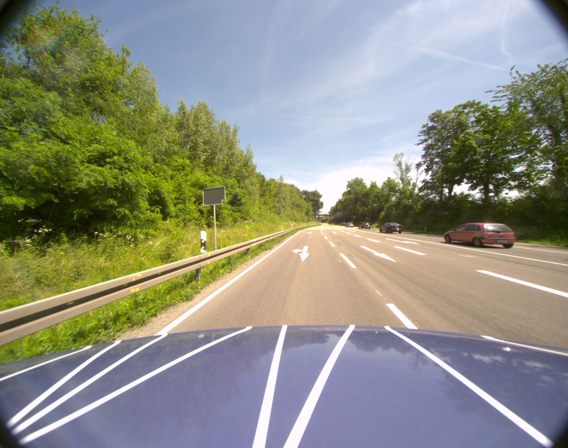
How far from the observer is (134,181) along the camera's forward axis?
6757 mm

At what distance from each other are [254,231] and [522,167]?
29.9 meters

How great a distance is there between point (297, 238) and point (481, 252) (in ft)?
44.9

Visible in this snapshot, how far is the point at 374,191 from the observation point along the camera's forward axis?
6603cm

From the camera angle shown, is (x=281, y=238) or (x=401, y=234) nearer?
(x=281, y=238)

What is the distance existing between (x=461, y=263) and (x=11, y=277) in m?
12.7

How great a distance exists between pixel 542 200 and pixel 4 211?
3231 centimetres

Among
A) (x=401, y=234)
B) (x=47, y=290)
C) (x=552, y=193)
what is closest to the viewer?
(x=47, y=290)

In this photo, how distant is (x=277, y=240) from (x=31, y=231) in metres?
11.9

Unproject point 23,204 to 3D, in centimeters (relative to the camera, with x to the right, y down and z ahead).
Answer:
(-635, -52, 485)

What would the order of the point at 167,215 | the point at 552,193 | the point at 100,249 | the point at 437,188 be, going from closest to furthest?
the point at 100,249, the point at 167,215, the point at 552,193, the point at 437,188

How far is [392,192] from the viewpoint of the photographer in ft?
199

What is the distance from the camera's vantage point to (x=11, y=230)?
5.31 m

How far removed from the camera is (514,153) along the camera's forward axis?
21.3 m

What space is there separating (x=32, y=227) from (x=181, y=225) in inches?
213

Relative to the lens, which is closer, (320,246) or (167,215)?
(167,215)

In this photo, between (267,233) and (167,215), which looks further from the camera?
(267,233)

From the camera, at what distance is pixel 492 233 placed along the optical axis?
35.4 ft

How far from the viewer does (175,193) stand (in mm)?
12066

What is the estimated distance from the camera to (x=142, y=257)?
674 centimetres

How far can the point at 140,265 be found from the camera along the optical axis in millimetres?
6567

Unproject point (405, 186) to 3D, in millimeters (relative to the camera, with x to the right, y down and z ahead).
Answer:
(29262, -9590, 48327)

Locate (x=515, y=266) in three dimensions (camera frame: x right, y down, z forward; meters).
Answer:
(8.17, 1.41, 7.08)
